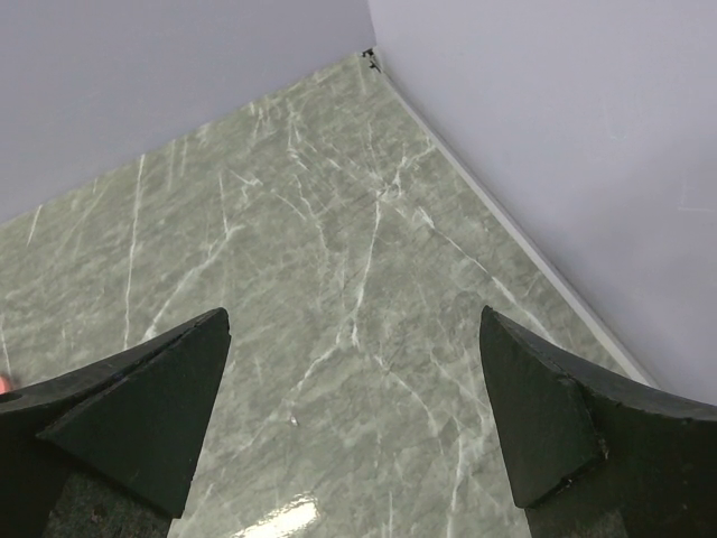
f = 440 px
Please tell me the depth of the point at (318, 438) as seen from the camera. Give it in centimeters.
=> That's 37 cm.
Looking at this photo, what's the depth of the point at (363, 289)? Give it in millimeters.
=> The point at (363, 289) sits about 431 mm away.
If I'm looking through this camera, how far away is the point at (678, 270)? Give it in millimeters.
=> It's 294 mm away.
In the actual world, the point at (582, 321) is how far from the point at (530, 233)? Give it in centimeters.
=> Around 12 cm, point to point.
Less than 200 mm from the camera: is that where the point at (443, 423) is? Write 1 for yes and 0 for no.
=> 0
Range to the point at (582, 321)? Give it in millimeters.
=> It's roughly 378 mm from the lens.
